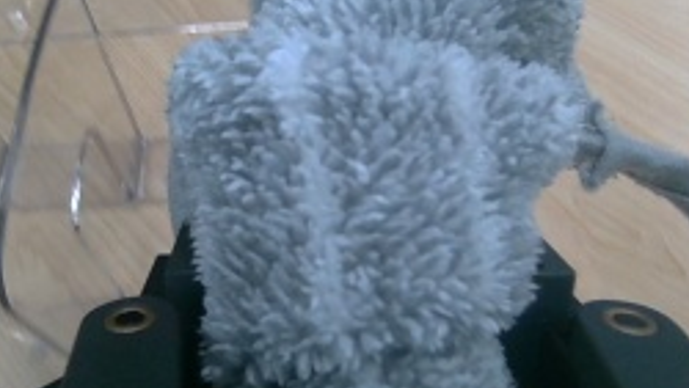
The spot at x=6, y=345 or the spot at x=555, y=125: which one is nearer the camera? spot at x=555, y=125
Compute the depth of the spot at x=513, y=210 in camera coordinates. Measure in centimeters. 7.5
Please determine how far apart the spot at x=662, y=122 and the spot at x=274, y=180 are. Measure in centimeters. 34.2
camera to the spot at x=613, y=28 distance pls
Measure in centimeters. 38.9
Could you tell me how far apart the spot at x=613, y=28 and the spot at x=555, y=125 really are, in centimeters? 35.8
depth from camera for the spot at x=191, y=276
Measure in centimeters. 7.8
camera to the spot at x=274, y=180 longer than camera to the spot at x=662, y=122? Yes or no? no
